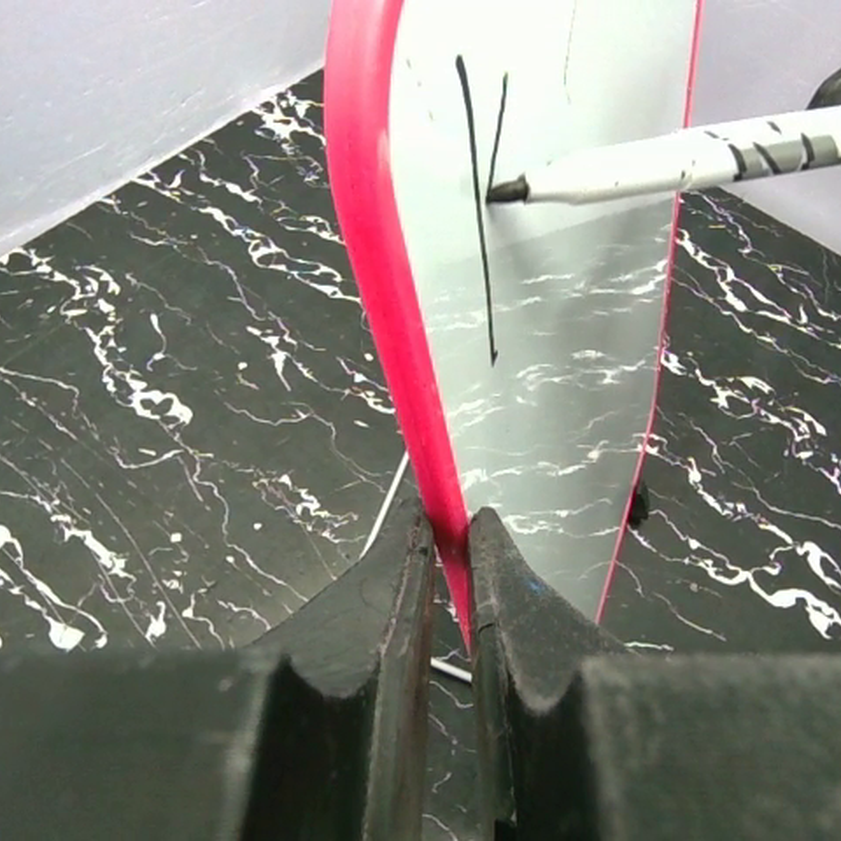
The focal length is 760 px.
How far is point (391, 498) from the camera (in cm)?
50.2
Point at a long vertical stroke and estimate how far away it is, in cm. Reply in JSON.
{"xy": [479, 211], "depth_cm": 11.5}
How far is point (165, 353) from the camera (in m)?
0.531
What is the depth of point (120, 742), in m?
0.031
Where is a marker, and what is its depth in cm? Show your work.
Location: (678, 156)
Endpoints: (692, 128), (702, 189)
Apparent span = sqrt((702 - 692)^2 + (189 - 128)^2) = 62 px
True span: about 1.0 cm
Distance = focal length * true span / apparent span = 760 * 1.0 / 62 = 12.3 cm
